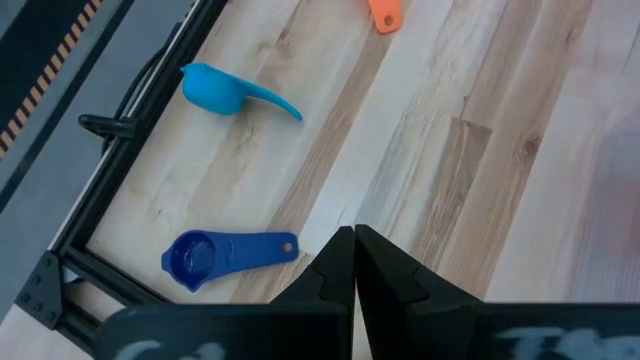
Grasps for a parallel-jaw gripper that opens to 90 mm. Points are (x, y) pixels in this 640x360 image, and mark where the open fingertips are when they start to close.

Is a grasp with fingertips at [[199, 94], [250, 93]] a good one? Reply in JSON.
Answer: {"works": false, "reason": "too_narrow"}

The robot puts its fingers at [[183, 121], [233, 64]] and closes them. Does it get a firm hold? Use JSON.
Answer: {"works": true}

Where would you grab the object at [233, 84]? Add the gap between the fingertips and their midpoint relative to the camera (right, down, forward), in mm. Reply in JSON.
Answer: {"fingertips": [[217, 119], [230, 68]], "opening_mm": 61, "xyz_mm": [-105, -96, 345]}

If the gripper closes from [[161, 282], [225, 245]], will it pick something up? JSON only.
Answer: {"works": false, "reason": "finger_hits_object"}

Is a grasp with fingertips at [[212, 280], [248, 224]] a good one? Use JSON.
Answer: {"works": false, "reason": "finger_hits_object"}

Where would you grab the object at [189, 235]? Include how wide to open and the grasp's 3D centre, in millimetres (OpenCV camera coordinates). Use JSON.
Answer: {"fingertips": [[223, 221], [237, 285]], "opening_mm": 67, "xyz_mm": [-95, 70, 330]}

